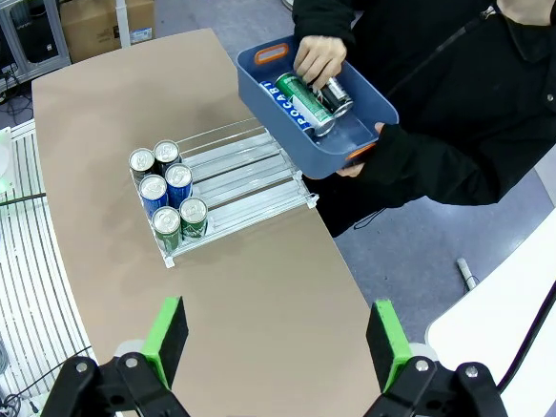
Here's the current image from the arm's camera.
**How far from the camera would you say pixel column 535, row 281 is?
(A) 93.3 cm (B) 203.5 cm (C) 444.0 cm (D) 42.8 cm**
A

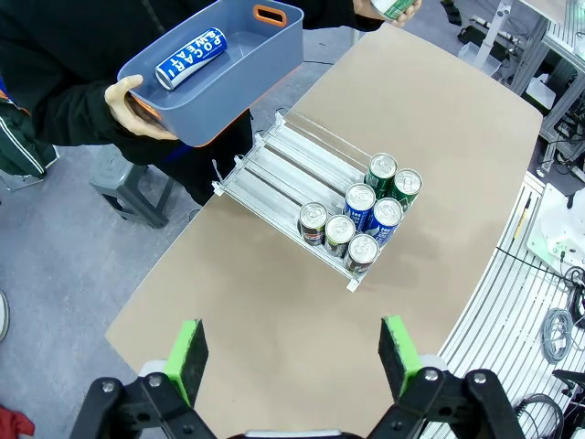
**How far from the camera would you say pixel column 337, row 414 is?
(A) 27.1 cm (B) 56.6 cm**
B

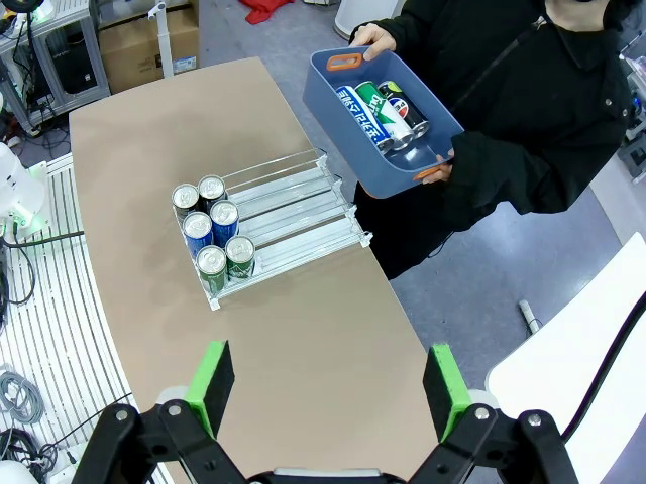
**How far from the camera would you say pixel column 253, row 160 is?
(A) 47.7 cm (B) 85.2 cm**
B

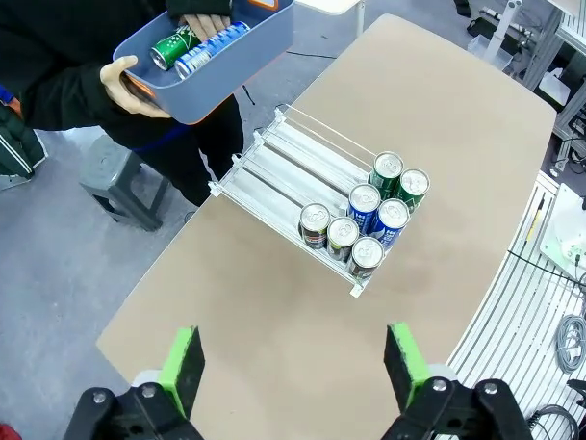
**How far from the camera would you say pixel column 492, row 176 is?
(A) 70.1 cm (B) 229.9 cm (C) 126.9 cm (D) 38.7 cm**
A

